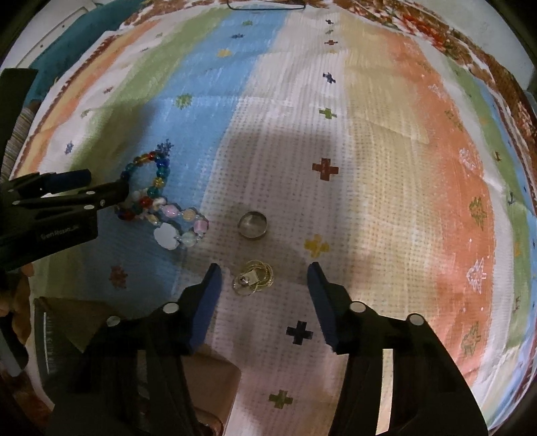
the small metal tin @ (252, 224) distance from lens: 13.5 centimeters
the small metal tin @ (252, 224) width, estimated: 2.0 centimeters
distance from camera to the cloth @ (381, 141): 15.2 centimeters
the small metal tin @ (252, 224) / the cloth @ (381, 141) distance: 13.1 centimeters
